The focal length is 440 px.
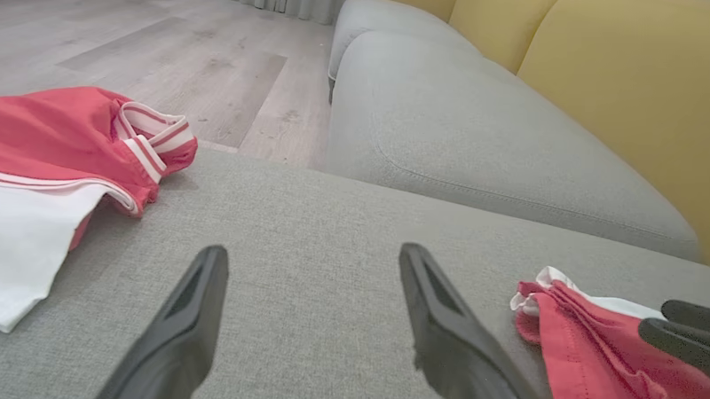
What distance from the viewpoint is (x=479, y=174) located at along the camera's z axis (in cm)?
64.3

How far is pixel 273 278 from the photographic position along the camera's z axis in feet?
0.898

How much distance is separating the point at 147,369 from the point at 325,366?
0.573 ft

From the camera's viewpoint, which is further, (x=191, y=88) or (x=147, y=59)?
(x=147, y=59)

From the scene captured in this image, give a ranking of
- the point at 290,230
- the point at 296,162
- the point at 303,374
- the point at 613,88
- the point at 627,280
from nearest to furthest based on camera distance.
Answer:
1. the point at 303,374
2. the point at 290,230
3. the point at 627,280
4. the point at 613,88
5. the point at 296,162

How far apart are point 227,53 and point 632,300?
6.876 feet

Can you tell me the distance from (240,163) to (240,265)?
0.174 m

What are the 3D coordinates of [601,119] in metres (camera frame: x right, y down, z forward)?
(0.594, -0.194, 1.111)

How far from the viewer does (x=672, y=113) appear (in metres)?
0.906

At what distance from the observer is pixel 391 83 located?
3.023 ft

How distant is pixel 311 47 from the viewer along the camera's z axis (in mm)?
2682

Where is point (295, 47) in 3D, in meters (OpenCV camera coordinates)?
(-0.351, -0.898, 2.582)

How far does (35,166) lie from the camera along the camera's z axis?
27.4cm

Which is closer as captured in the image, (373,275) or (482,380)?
(482,380)

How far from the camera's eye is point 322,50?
2.712 metres

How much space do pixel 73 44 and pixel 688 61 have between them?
1.974 meters

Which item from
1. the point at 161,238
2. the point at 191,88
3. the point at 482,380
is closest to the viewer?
the point at 482,380

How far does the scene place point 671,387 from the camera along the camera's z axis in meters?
0.219

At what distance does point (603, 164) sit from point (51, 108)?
2.678 ft

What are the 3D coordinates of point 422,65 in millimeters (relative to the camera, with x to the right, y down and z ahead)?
(160, -327, 1092)

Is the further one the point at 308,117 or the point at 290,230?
the point at 308,117

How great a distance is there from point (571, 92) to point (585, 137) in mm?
415

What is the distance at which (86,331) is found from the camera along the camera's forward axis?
205mm
